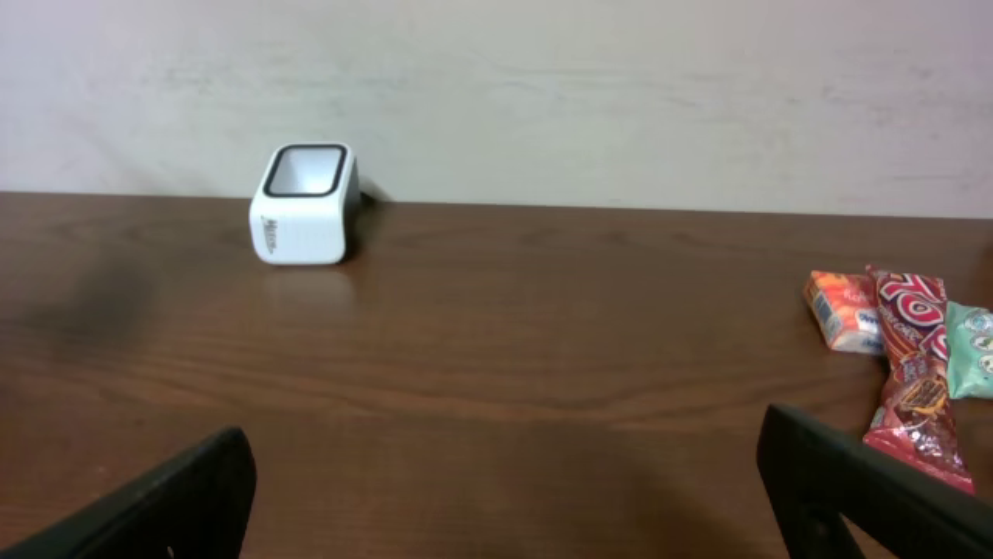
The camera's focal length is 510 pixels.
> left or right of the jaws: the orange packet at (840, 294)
right
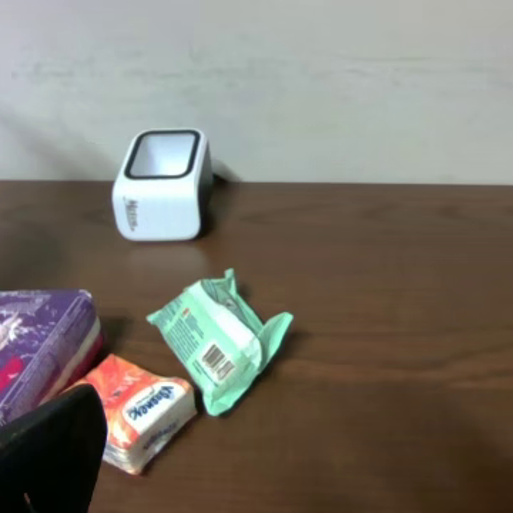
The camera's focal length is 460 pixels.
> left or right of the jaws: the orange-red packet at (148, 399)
left
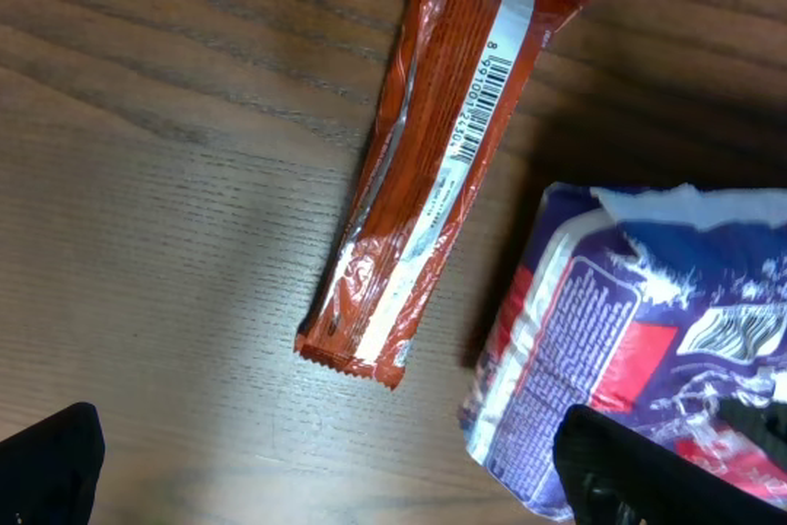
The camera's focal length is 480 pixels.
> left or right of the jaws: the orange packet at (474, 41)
right
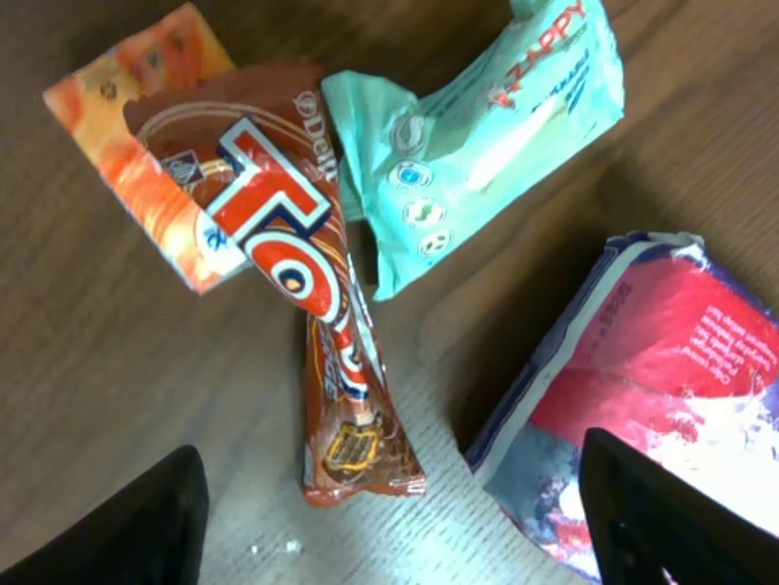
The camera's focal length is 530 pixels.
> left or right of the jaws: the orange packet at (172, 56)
left
